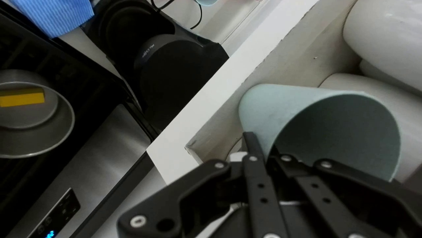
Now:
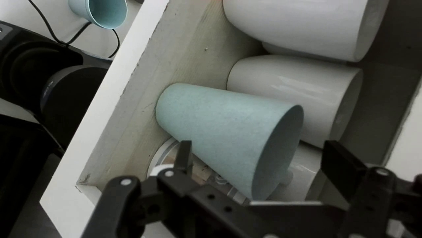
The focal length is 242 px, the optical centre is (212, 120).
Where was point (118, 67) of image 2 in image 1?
[242, 57]
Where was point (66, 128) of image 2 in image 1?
[153, 88]
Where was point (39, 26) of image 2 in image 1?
out of view
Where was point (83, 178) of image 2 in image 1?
[191, 142]
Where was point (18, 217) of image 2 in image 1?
[79, 149]
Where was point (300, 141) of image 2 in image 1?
hidden
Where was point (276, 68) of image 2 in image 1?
[374, 93]
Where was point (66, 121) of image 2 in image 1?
[155, 83]
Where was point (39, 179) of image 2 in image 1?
[104, 123]
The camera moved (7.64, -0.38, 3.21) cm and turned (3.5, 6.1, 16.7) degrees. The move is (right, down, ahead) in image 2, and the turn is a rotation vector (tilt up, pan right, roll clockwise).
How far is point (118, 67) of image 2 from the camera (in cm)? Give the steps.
Same point in image 1: (242, 57)
Lens distortion: small
Without the rotation = (242, 57) rotated by (-3.5, -6.1, -16.7) degrees = (199, 70)
Parallax in x = 199 - 118 = 81 px
Pixels from centre = 199 - 212 = -13 px
Depth = (focal length · move right - pixels from centre · move ahead) / parallax = (242 · 7.64 - (-13) · 3.21) / 81 = (1848.88 - (-41.73)) / 81 = 1890.61 / 81 = 23.3 cm
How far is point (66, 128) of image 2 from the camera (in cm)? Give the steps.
Same point in image 1: (153, 88)
Lens distortion: small
Without the rotation = (153, 88) rotated by (-3.5, -6.1, -16.7) degrees = (121, 125)
Parallax in x = 121 - 66 = 55 px
Pixels from centre = 121 - 212 = -91 px
Depth = (focal length · move right - pixels from centre · move ahead) / parallax = (242 · 7.64 - (-91) · 3.21) / 55 = (1848.88 - (-292.11)) / 55 = 2140.99 / 55 = 38.9 cm
